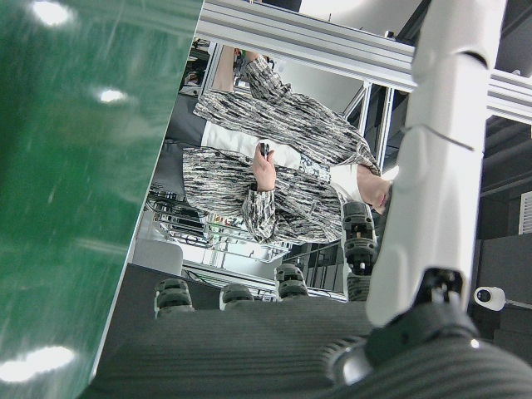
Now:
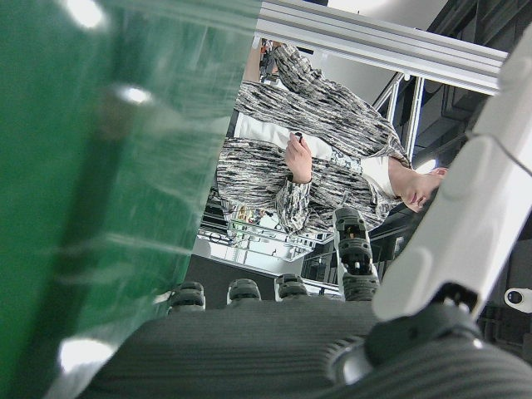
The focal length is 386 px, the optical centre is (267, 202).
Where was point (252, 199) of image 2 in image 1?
[221, 207]
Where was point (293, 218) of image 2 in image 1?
[259, 226]
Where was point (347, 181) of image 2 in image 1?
[316, 190]
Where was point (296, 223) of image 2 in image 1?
[263, 231]
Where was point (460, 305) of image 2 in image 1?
on the gripper
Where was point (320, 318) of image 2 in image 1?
on the gripper
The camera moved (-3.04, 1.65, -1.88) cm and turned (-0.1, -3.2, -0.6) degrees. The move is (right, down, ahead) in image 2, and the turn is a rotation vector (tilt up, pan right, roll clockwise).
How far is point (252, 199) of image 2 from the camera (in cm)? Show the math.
Match in image 1: (221, 207)
Lens distortion: small
Without the rotation = (221, 207) rotated by (0.1, 3.2, 0.6) degrees = (243, 206)
Shift in x = 243 - 252 = -9 px, too small to triangulate
Depth: about 126.5 cm
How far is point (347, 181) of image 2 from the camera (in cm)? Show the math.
Match in image 1: (316, 190)
Lens distortion: small
Without the rotation = (316, 190) rotated by (0.1, 3.2, 0.6) degrees = (338, 190)
Shift in x = 338 - 347 = -9 px, too small to triangulate
Depth: about 121.1 cm
